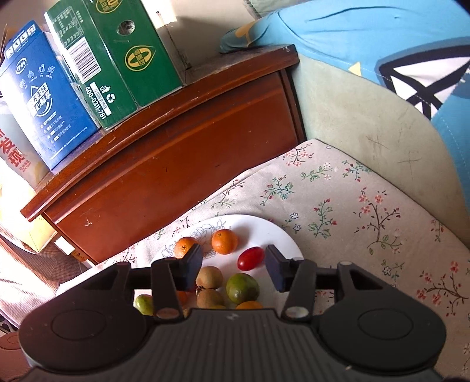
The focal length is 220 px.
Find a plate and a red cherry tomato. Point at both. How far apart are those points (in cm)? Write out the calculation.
Plate: at (274, 231), depth ~ 23.2 cm
Red cherry tomato: at (250, 258), depth ~ 21.3 cm
Offset in the image plane ~ 3.7 cm
Depth offset = 23.2 - 21.3 = 1.9 cm
Straight-line distance = sqrt(offset in the image plane**2 + depth offset**2) = sqrt(3.7**2 + 1.9**2) = 4.2 cm
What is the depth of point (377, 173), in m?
0.227
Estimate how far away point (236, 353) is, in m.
0.041
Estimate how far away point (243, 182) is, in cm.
32.8
